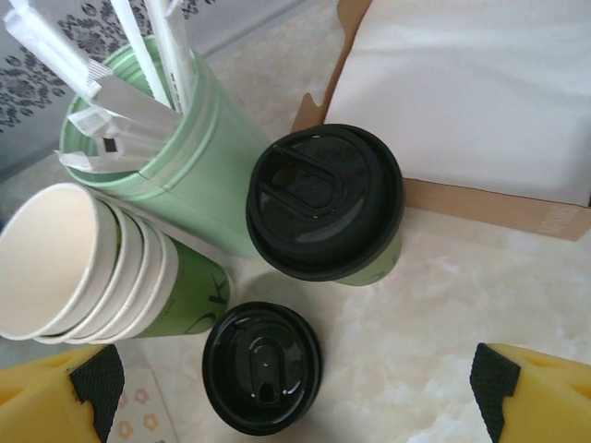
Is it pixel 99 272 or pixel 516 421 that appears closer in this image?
pixel 516 421

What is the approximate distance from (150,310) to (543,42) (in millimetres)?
342

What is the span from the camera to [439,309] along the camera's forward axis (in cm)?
25.6

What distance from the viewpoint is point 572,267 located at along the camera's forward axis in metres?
0.234

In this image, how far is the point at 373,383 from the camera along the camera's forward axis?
0.257 meters

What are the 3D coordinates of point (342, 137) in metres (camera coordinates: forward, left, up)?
(0.189, -0.024, 0.046)

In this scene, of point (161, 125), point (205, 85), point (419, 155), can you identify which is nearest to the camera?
point (161, 125)

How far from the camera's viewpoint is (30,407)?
64 millimetres

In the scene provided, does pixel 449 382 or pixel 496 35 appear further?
pixel 496 35

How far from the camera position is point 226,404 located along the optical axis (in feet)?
0.850

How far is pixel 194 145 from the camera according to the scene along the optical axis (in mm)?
200

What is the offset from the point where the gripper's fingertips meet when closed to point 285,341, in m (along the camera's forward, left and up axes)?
(0.173, 0.008, -0.050)

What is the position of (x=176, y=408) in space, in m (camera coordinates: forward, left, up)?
(0.309, 0.102, -0.157)

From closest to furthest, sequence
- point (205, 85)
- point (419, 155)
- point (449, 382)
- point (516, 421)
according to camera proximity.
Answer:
point (516, 421) < point (205, 85) < point (449, 382) < point (419, 155)

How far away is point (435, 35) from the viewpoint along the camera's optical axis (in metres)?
0.313

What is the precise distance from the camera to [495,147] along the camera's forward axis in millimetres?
263

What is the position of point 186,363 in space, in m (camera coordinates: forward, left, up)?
(0.320, 0.096, -0.122)

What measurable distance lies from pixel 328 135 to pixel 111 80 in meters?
0.105

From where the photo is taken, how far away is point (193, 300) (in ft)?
0.853

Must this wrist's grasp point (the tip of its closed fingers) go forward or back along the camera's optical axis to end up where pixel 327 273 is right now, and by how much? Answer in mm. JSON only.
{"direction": "forward", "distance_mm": 87}

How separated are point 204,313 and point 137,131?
0.160m

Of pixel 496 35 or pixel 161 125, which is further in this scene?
pixel 496 35

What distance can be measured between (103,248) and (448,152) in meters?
0.242

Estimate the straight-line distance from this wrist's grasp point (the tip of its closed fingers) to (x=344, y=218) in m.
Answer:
0.092

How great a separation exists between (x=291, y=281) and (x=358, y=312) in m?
0.063

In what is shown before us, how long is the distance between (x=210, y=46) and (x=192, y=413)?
1.377 feet

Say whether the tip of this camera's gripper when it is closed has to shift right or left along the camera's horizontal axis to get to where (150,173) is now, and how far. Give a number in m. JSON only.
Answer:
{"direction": "left", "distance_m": 0.078}
